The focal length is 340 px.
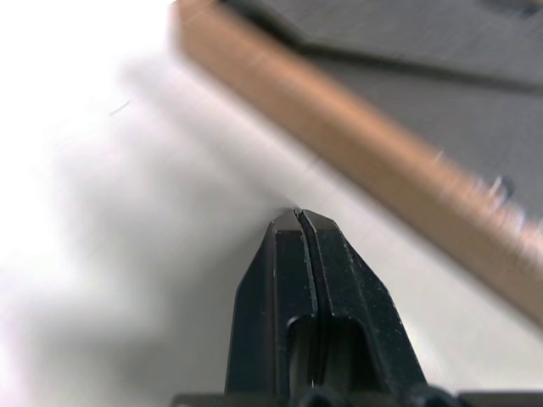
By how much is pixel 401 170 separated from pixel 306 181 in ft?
0.10

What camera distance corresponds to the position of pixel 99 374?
77 millimetres

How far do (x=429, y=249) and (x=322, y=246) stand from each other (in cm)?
5.4

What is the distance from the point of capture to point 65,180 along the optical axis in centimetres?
10.0

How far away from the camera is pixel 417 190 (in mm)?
96

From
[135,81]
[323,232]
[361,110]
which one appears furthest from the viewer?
[135,81]

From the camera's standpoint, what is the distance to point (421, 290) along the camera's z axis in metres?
0.10

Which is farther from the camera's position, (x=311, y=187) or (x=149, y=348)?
(x=311, y=187)

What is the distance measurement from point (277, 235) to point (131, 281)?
0.04 m

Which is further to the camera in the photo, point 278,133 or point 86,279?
point 278,133

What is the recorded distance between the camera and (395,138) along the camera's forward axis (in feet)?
0.31

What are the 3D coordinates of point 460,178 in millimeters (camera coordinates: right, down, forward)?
(52, -7, 91)

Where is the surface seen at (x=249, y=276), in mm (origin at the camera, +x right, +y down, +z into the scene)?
(-5, 14, 67)

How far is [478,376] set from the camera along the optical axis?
0.312 ft

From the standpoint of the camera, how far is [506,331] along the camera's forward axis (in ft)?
0.34

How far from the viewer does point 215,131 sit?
11.2 centimetres

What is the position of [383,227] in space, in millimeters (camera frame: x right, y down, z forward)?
(36, 7, 107)

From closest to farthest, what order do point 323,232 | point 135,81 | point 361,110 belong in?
point 323,232, point 361,110, point 135,81

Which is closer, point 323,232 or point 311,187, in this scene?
point 323,232

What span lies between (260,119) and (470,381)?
0.337 ft

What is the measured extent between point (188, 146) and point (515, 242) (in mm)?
100

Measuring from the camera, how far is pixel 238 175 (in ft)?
0.35

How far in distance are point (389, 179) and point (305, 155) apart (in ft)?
0.09
